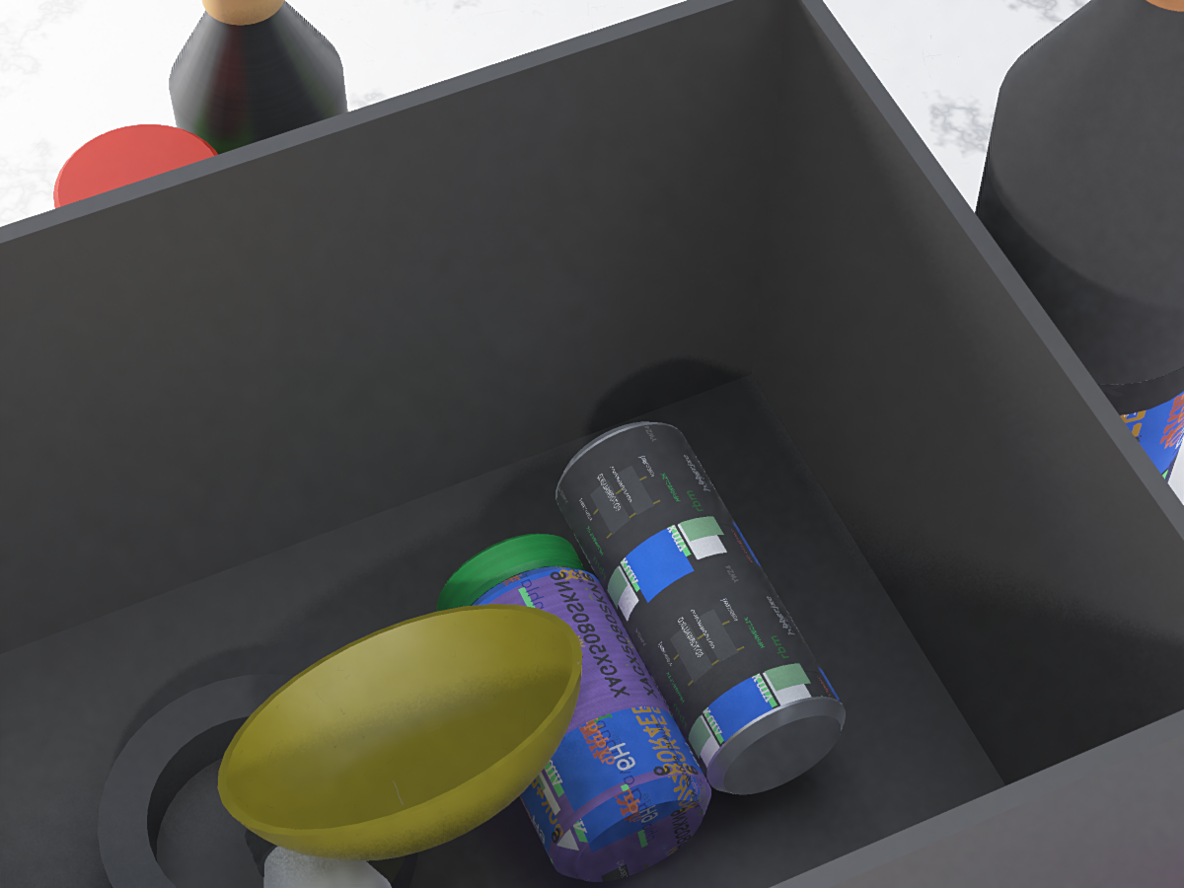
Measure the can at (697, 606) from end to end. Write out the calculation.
Actual span ≈ 14.0 cm
Endpoints: (600, 436), (795, 777)
Apparent span = √((795 − 600)² + (777 − 436)²) = 393 px
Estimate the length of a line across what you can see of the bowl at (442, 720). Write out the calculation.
Actual span ≈ 12.0 cm
Endpoints: (240, 822), (582, 651)
Apparent span = √((582 − 240)² + (822 − 651)²) = 382 px
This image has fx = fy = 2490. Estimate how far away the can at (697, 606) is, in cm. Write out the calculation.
Distance = focal length × actual span / apparent span = 2490 × 14.0 / 393 = 88.7 cm
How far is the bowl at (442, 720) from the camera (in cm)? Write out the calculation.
Distance = focal length × actual span / apparent span = 2490 × 12.0 / 382 = 78.2 cm
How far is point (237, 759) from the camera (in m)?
0.819
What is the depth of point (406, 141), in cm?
80.2
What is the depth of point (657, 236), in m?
0.901
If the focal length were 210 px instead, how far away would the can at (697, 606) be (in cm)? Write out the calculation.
Distance = focal length × actual span / apparent span = 210 × 14.0 / 393 = 7.5 cm
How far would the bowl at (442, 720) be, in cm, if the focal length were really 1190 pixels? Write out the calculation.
Distance = focal length × actual span / apparent span = 1190 × 12.0 / 382 = 37.4 cm
